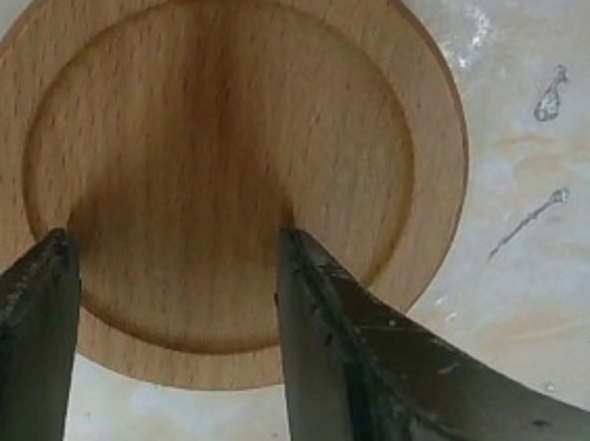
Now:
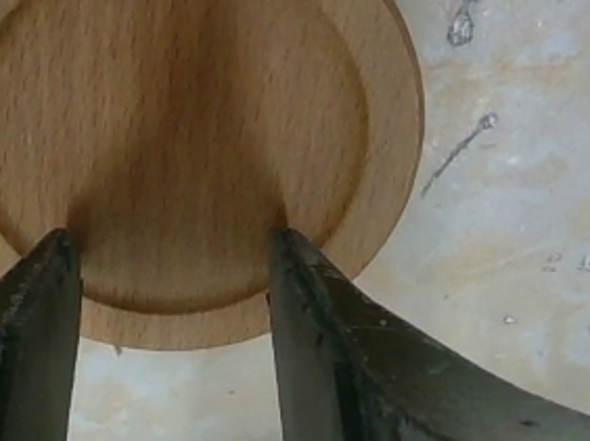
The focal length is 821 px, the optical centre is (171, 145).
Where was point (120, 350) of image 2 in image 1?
[168, 388]
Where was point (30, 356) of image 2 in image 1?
on the gripper
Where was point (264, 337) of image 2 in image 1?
hidden
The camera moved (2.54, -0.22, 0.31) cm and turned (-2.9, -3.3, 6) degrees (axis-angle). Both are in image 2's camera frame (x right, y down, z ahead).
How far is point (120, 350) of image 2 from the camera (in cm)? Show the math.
Same point in image 1: (168, 388)
Lens distortion: small
Without the rotation = (168, 388) rotated by (2.9, 3.3, -6) degrees = (238, 341)
Disparity in x = 238 - 120 = 118 px
Pixels from centre = 238 - 171 = 67 px
Depth = (focal length * move right - pixels from centre * move ahead) / disparity = (821 * 2.54 - 67 * 0.31) / 118 = (2085.34 - 20.77) / 118 = 2064.57 / 118 = 17.5 cm
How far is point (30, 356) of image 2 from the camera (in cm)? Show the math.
Same point in image 1: it moves with the camera, so can't triangulate
Depth by eye: about 10.4 cm
